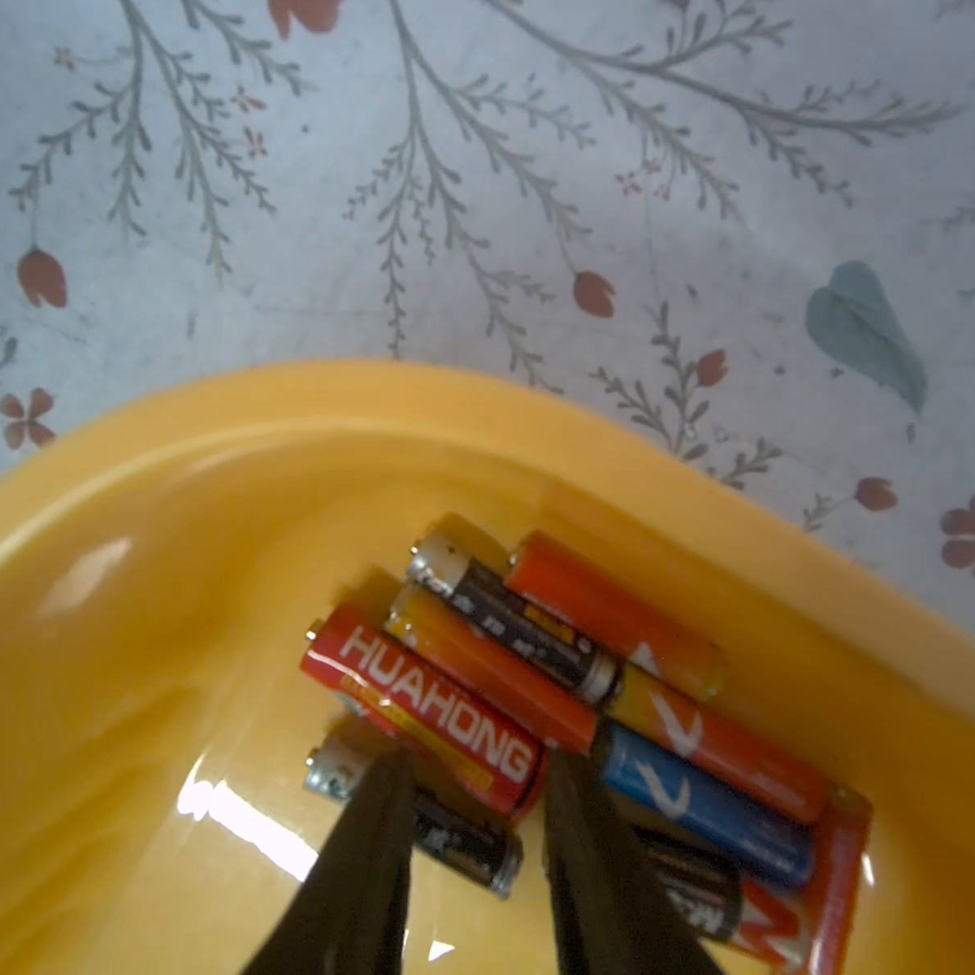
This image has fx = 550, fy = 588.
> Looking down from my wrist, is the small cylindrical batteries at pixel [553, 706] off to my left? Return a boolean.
False
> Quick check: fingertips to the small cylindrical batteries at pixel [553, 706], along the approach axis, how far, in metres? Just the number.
0.008
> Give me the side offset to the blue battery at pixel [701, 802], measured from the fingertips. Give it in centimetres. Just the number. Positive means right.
3.9
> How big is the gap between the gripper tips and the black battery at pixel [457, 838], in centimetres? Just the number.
1.1
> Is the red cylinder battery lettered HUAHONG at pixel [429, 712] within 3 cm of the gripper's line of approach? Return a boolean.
True
